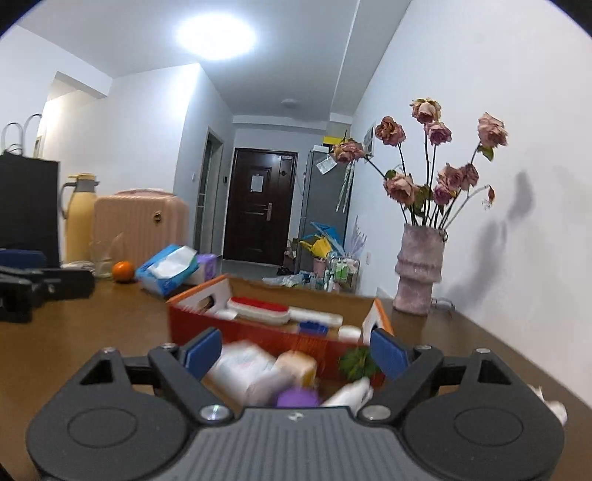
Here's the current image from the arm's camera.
[request] Not the pixel distance, the real one: how far is the orange box at x=273, y=338 from pixel x=88, y=355? Measure in centimetres. Number only.
[reply] 27.7
[request] How far is pixel x=110, y=149 from where the picture was taken? Measure in centimetres. Number only.
[reply] 258.1
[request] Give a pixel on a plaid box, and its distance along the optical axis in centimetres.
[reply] Not in view
